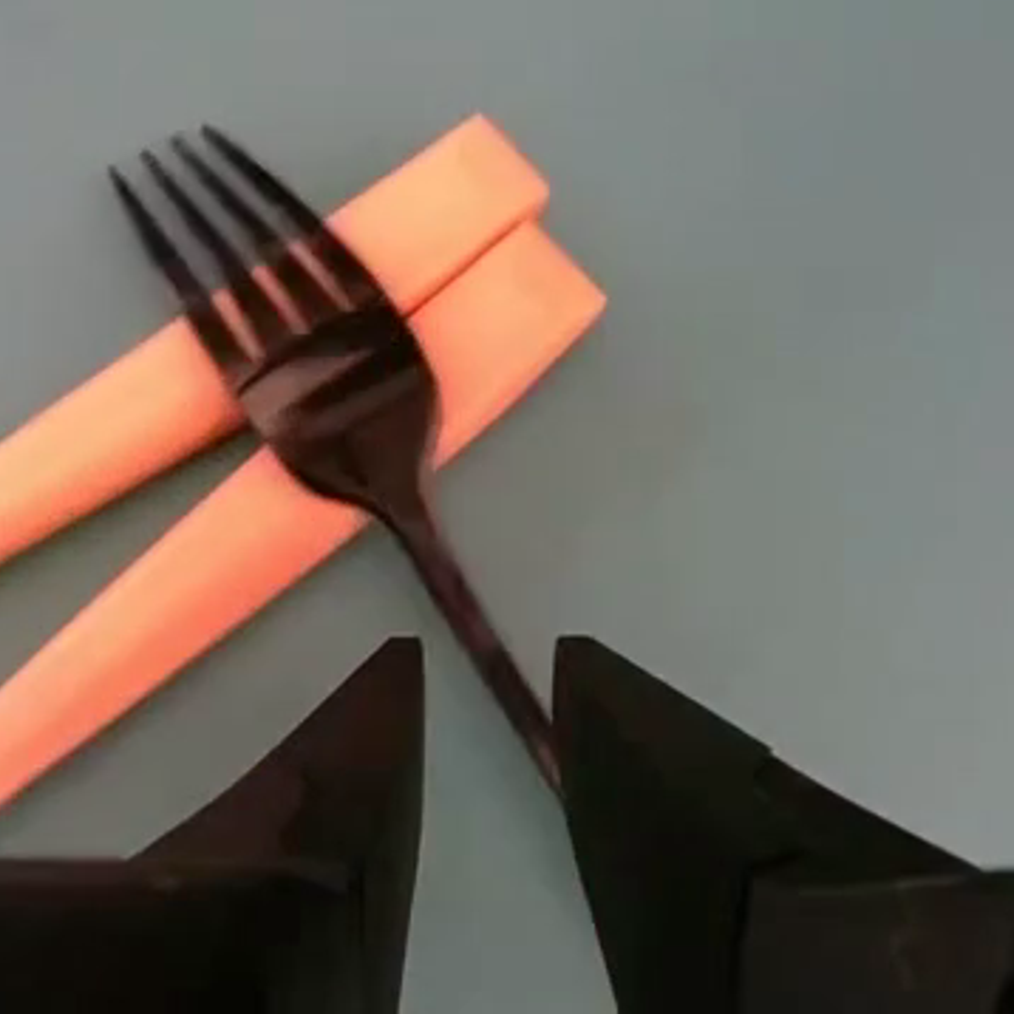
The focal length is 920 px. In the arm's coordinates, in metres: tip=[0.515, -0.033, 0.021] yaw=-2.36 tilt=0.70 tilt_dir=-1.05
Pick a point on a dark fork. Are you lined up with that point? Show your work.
Dark fork: at (307, 363)
Spot straight below the gripper: (443, 693)
Offset right in the picture ≈ -0.022 m
Offset up in the picture ≈ 0.042 m
Picture right, in the arm's axes = (cos(yaw), sin(yaw)) = (cos(-2.36), sin(-2.36)) = (-0.710, -0.704)
Picture up, in the arm's axes = (-sin(yaw), cos(yaw)) = (0.704, -0.710)
Move = offset right × picture right + offset up × picture up = -0.022 × (-0.710, -0.704) + 0.042 × (0.704, -0.710) = (0.045, -0.014) m
Target = tip + move = (0.515, -0.033) + (0.045, -0.014) = (0.560, -0.047) m
Length of the move = √(0.045² + (-0.014)²) = 0.047 m
Lined up (within 0.02 m)? 0.047 ≥ 0.02, so no
